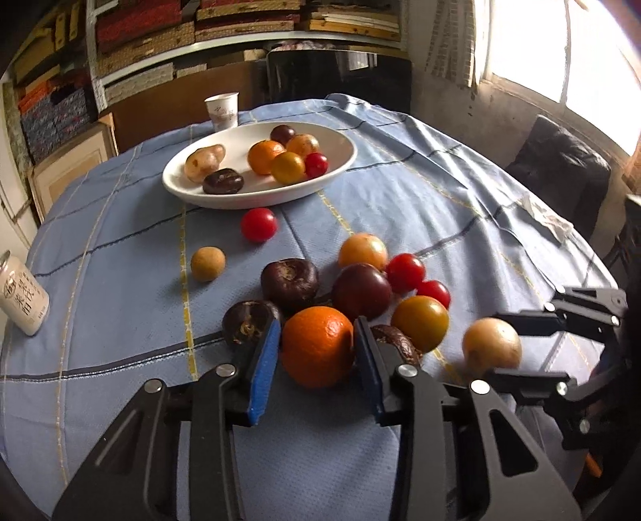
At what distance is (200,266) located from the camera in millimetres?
176

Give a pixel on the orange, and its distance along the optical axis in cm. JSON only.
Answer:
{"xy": [318, 346], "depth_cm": 11.3}

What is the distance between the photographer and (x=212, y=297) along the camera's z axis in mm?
180

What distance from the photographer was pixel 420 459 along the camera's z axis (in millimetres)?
42

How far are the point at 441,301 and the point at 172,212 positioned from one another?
0.293 m

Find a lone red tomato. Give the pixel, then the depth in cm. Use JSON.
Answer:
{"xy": [258, 224], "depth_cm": 20.4}

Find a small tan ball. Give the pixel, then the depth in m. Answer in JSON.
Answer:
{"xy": [207, 264], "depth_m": 0.178}

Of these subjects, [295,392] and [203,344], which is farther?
[203,344]

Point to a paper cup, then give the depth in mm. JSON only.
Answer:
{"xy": [221, 111], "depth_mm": 417}

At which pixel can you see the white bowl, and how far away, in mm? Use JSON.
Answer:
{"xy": [341, 168], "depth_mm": 243}

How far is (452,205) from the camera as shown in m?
0.268

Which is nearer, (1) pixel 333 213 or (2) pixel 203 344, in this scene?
(2) pixel 203 344

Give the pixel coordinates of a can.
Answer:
(22,296)

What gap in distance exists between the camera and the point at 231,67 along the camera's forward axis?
3.008 ft

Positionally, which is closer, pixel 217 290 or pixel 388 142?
pixel 217 290

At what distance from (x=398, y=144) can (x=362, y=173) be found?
129mm

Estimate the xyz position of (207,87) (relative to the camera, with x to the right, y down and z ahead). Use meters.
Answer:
(-0.564, -0.909, 0.931)

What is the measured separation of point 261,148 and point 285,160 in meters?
0.041

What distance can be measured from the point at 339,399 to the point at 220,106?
53.8 centimetres

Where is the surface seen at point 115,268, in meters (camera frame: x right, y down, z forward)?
(-0.216, 0.004, 0.198)

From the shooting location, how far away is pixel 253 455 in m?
0.104

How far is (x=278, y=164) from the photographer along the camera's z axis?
0.829 ft

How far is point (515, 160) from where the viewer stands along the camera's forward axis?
2.909ft
